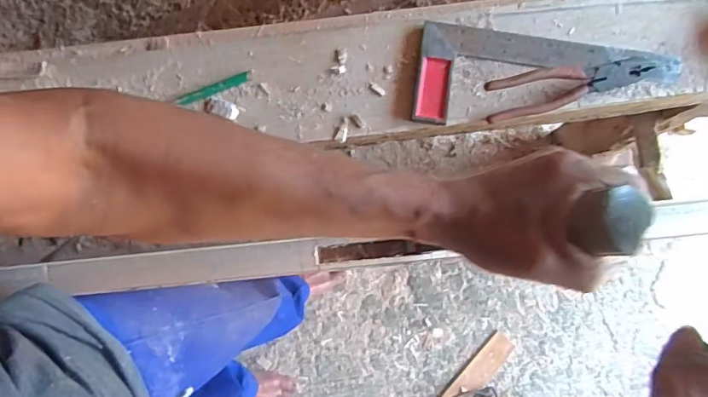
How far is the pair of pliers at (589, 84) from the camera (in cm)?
56.8
